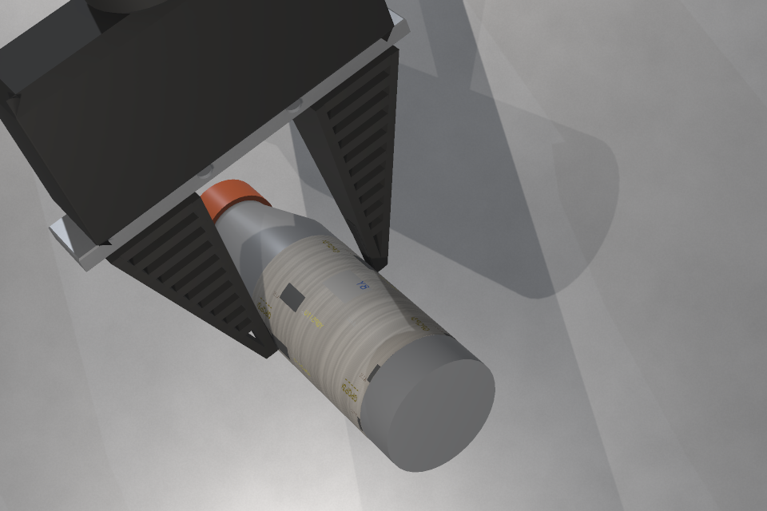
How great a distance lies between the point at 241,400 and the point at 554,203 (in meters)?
0.178

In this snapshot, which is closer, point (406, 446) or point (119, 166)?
point (119, 166)

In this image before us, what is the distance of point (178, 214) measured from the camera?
0.481 metres

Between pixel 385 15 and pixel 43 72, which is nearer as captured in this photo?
pixel 43 72

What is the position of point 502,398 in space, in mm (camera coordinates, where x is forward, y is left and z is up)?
(767, -57, -68)

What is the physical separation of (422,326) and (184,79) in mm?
117

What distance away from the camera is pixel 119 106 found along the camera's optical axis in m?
0.447

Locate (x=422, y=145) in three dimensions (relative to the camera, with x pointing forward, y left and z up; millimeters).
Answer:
(785, -19, 53)

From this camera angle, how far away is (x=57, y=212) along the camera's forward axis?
78.2cm

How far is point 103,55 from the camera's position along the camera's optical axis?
43.6cm

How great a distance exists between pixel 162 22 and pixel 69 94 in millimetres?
32

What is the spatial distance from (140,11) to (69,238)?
0.079 meters

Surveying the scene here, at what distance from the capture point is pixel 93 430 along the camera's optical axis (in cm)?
76.6

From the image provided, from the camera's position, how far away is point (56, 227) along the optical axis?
484 mm

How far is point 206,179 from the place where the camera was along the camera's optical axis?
48.5 cm

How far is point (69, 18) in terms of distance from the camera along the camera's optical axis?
0.446m
